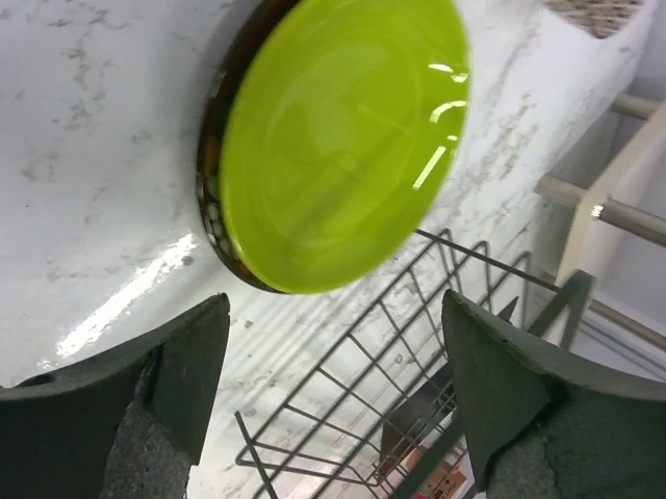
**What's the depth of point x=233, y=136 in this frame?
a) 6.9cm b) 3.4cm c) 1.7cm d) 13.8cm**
d

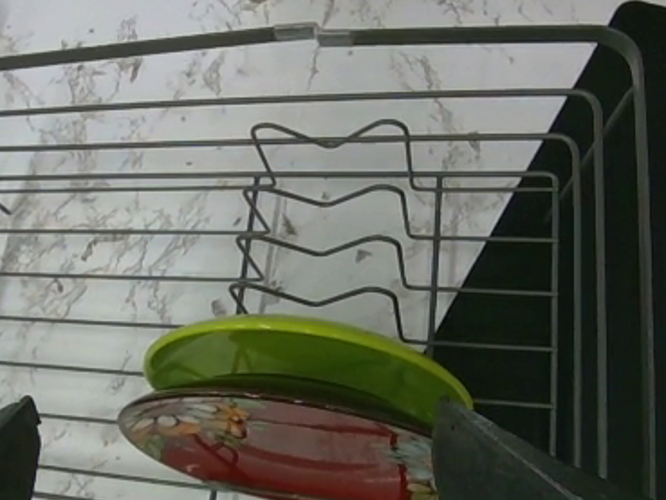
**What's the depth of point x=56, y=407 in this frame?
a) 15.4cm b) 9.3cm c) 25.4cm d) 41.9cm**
d

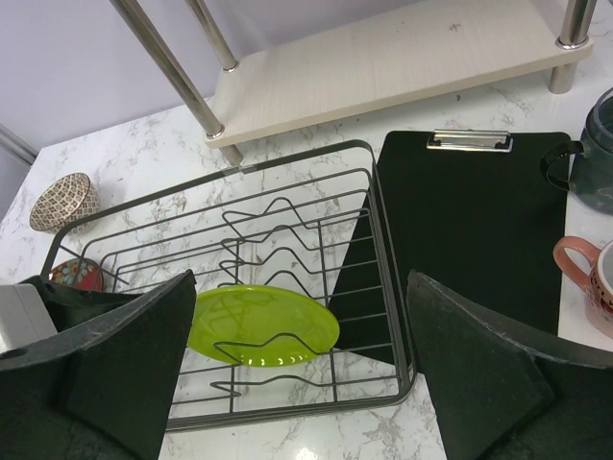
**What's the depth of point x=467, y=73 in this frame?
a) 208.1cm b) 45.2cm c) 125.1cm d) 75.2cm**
b

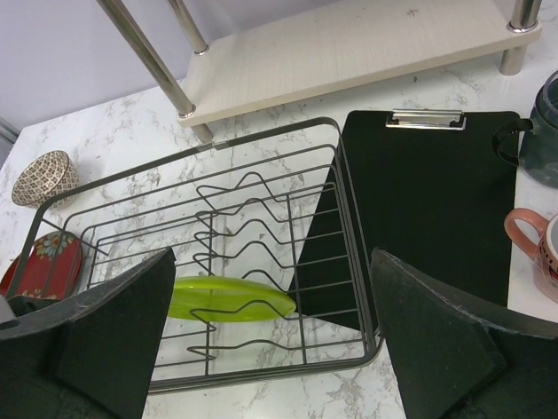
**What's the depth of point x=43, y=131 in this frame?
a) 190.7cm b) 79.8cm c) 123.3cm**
b

